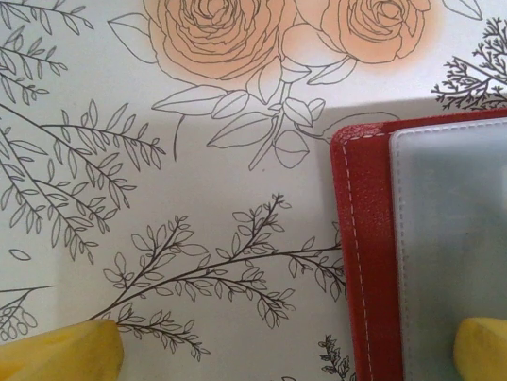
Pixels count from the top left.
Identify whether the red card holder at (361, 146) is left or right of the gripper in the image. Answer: Right
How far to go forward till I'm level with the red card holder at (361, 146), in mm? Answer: 16 millimetres
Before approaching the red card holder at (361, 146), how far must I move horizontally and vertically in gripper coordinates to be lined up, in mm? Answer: Right 14 millimetres, then up 45 millimetres
